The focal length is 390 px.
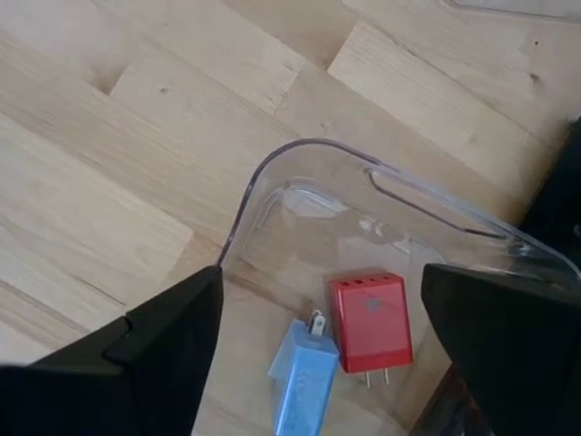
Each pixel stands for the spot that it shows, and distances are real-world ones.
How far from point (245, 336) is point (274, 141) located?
0.14m

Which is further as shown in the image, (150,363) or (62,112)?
(62,112)

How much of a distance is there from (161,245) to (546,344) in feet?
0.80

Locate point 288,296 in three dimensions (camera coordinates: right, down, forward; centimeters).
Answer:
(-0.1, 5.5, 27.7)

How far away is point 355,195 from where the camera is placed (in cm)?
27.9

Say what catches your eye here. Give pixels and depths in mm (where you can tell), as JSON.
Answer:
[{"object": "clear tray", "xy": [390, 230]}, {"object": "red charger", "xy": [368, 320], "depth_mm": 255}]

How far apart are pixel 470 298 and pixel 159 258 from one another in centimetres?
22.5

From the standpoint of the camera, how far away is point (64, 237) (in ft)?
0.86

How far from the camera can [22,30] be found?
0.26 metres

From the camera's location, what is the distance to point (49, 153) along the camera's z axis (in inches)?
10.26

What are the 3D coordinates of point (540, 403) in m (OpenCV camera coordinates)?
(0.042, 0.031, 0.065)

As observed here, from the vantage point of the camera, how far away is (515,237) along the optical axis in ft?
0.92

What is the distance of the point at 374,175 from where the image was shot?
0.28 meters

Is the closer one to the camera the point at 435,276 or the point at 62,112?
the point at 435,276

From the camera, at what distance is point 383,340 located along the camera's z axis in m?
0.26

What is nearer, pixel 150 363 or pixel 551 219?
pixel 150 363

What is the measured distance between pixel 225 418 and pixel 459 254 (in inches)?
8.04

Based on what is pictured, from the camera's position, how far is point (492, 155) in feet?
0.94
